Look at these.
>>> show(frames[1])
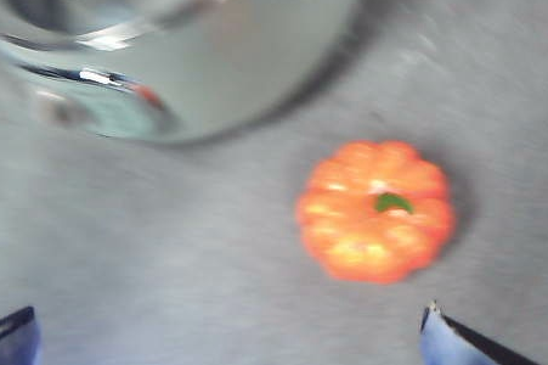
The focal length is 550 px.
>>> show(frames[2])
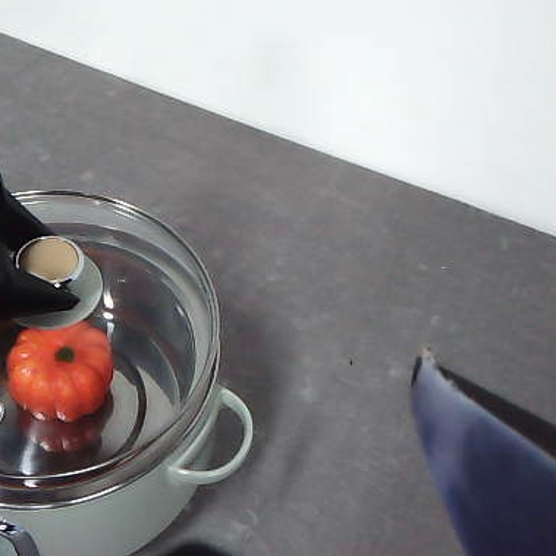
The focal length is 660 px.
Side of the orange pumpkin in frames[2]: left.
